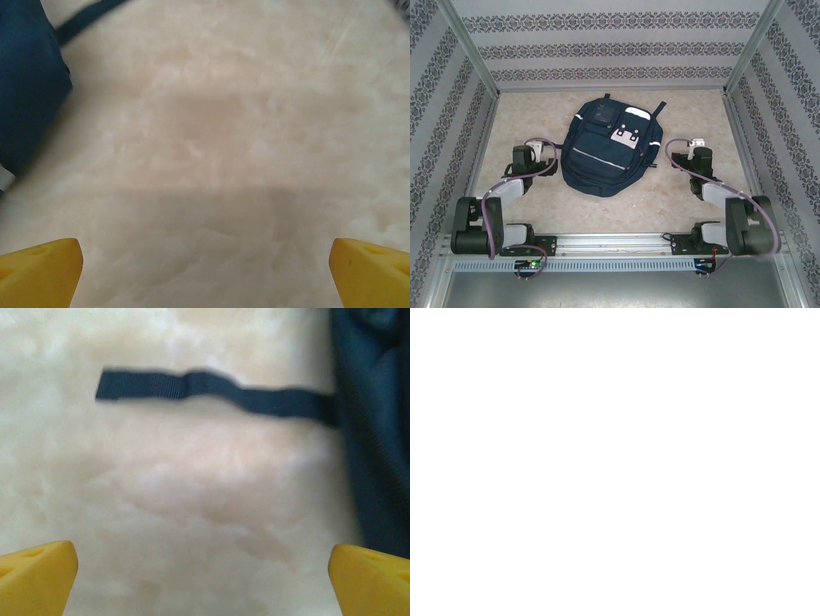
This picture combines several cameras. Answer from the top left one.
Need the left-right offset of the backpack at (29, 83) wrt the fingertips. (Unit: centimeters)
left by 10.5cm
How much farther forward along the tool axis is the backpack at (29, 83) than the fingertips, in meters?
roughly 0.085m
